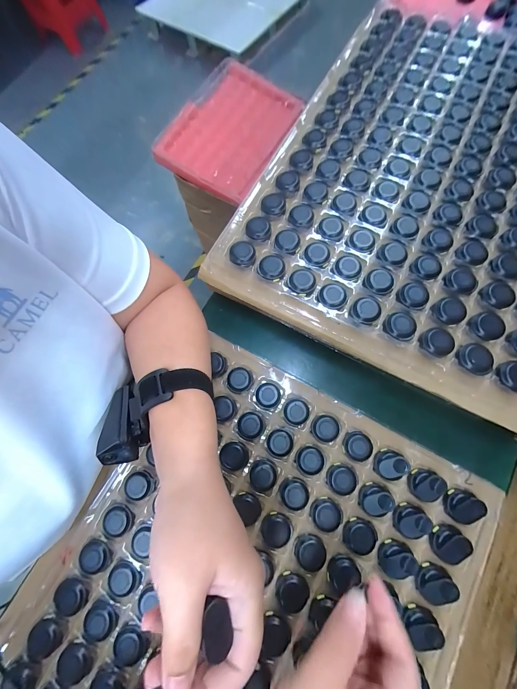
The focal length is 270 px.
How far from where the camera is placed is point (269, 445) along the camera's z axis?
28.6 centimetres

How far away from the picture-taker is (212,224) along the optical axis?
2.525ft

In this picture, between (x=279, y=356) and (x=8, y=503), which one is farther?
(x=279, y=356)

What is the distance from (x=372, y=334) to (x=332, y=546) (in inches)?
8.42

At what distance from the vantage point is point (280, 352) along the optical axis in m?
0.329

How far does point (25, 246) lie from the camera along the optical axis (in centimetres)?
16.7

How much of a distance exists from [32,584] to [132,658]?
0.121 meters

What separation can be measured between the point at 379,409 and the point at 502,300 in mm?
163

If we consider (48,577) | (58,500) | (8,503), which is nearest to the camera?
(8,503)

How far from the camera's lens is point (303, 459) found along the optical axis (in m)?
0.281

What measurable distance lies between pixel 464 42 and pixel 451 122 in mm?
144

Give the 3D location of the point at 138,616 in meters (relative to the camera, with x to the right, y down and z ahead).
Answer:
(-0.113, 0.257, 0.252)

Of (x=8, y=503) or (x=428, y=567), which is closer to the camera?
(x=8, y=503)

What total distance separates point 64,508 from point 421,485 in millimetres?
337

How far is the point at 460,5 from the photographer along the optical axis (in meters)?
0.441

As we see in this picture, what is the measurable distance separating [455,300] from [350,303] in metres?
0.103

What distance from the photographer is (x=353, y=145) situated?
332 mm

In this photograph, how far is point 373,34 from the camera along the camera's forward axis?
0.363m

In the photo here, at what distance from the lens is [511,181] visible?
0.993ft

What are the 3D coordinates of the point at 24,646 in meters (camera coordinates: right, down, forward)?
(-0.218, 0.283, 0.249)

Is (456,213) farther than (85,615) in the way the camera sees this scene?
Yes

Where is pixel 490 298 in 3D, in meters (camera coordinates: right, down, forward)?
(0.234, -0.047, 0.270)

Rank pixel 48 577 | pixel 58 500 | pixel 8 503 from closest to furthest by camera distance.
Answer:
pixel 8 503, pixel 58 500, pixel 48 577
